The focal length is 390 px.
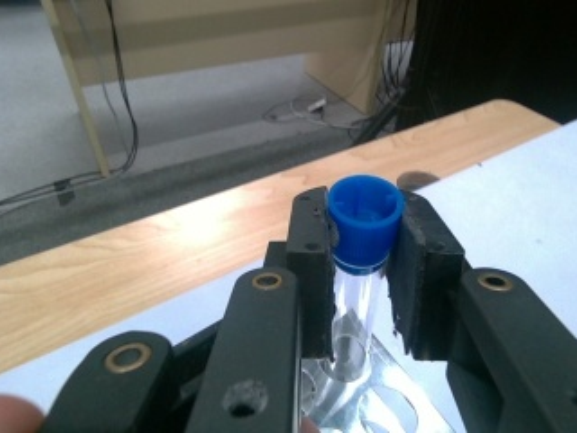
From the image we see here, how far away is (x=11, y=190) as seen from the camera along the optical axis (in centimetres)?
141.1

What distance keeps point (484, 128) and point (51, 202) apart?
136.8 cm

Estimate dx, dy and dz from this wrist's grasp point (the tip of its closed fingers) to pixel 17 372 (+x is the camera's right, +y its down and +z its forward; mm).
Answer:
(-156, 78, 98)

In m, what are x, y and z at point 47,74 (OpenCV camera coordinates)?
(-1.268, -0.750, 2.152)

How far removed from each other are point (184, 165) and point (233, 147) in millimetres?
218

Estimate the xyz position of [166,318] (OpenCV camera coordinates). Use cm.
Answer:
(-6.9, 5.8, 22.9)

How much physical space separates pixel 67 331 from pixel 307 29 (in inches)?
58.77

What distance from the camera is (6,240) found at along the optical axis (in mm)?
1229

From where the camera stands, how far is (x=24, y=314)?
0.834 ft

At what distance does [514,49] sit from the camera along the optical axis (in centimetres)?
110.7

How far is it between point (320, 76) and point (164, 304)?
203.4 cm

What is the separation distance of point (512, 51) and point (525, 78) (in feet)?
0.300

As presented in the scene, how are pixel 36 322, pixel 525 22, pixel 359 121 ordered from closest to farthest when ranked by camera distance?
1. pixel 36 322
2. pixel 525 22
3. pixel 359 121

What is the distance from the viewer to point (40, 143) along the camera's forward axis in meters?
1.635

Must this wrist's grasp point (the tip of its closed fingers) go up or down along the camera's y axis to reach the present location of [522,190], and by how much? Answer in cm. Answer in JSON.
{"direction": "up", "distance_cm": 2.5}

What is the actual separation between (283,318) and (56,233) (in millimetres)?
1388

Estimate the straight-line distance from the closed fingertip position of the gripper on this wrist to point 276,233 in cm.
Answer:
20.1

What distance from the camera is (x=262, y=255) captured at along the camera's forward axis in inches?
11.53

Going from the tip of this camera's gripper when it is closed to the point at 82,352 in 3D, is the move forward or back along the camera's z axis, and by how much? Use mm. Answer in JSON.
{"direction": "forward", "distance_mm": 105}

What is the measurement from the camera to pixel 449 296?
75mm

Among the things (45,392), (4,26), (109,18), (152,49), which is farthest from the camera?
(4,26)

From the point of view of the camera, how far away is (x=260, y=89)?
2.058 meters

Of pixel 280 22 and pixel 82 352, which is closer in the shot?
pixel 82 352

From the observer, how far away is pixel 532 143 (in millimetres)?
387

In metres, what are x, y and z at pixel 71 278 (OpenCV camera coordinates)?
(-0.147, 0.042, 0.276)

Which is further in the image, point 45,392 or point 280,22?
point 280,22

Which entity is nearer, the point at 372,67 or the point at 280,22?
the point at 280,22
